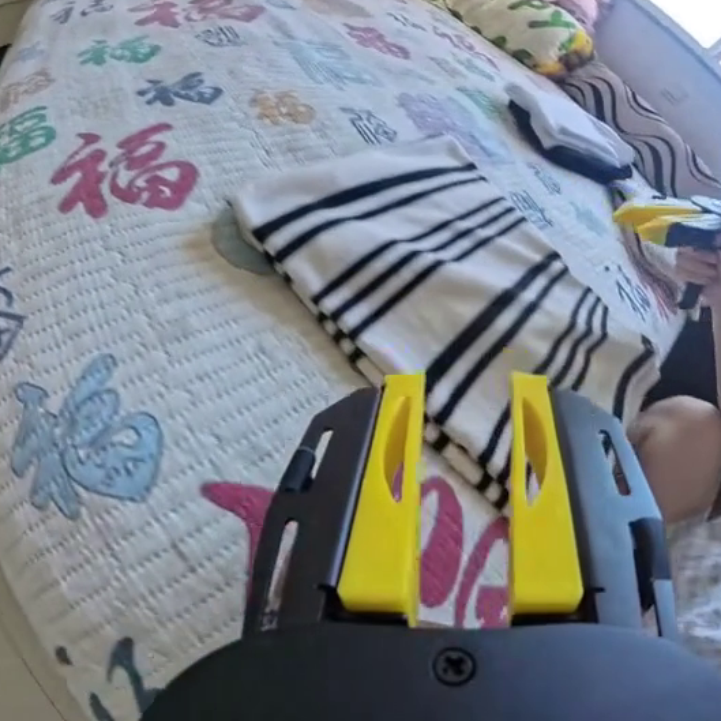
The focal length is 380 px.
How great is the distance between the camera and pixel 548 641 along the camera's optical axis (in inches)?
1.68

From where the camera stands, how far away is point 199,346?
22.8 centimetres

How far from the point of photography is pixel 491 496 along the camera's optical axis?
0.23 meters

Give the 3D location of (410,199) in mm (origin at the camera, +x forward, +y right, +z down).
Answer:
(345, 42, -152)

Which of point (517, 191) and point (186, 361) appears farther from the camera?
point (517, 191)

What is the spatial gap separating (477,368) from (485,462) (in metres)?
0.07

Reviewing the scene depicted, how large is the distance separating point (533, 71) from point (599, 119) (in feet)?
1.06

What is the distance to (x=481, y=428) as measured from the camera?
256mm

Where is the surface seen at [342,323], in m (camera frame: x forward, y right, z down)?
(0.261, -0.012, -0.025)

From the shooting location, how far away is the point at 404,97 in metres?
0.49

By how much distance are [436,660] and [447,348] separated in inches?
9.78

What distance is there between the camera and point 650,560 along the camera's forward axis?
5.4 cm

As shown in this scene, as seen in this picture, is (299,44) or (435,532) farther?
(299,44)

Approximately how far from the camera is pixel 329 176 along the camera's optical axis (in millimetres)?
313

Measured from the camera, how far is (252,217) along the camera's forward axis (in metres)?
0.27

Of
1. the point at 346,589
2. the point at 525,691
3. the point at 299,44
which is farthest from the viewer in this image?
the point at 299,44

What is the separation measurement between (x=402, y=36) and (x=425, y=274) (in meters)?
0.72

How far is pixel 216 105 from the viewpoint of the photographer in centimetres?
33.9

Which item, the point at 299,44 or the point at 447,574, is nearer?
the point at 447,574

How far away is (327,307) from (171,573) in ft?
0.60

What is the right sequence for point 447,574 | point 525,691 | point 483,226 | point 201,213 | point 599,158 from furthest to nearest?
1. point 599,158
2. point 483,226
3. point 201,213
4. point 447,574
5. point 525,691

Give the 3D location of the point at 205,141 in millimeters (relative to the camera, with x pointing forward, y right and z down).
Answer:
(315, -153, -196)

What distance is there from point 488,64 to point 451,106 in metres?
0.49
